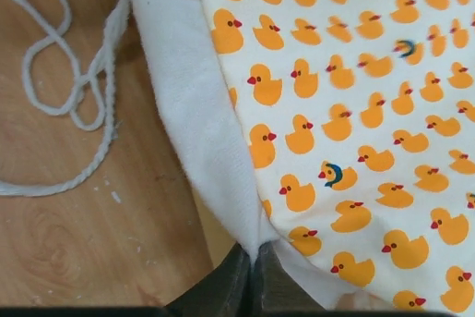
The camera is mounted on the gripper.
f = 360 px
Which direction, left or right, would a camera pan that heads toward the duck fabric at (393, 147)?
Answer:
right
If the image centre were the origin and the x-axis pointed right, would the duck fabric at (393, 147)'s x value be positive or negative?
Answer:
positive
